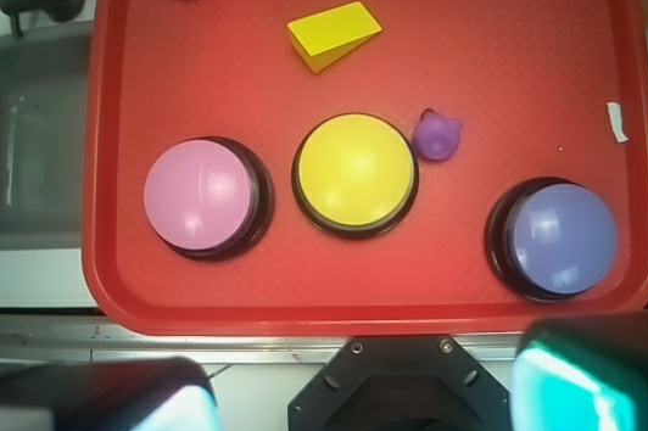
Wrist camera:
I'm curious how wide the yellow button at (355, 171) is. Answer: About 7.7 cm.
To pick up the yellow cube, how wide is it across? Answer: About 3.4 cm.
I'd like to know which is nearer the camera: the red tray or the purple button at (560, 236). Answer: The purple button.
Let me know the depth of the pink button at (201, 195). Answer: About 24.7 cm.
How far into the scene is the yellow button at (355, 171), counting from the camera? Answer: About 24.9 cm.
